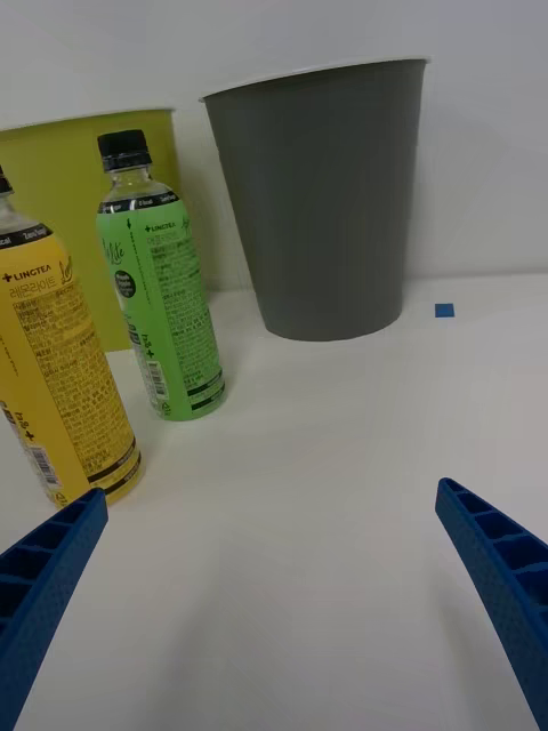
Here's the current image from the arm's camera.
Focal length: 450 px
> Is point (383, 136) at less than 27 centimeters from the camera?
no
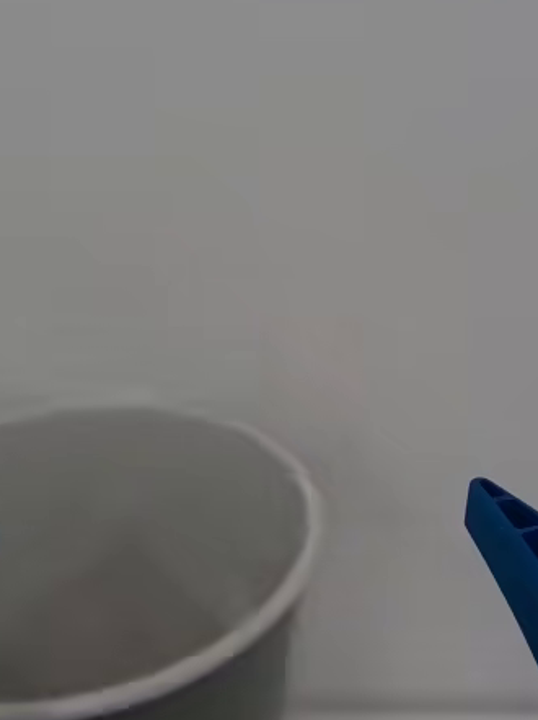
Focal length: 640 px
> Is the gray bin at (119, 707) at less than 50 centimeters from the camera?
yes
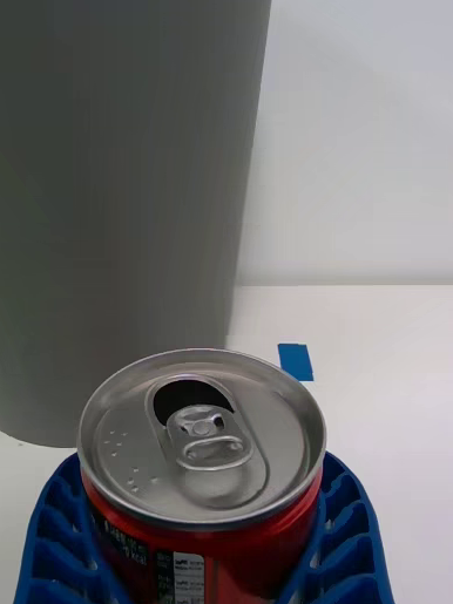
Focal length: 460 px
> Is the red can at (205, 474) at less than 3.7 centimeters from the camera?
no
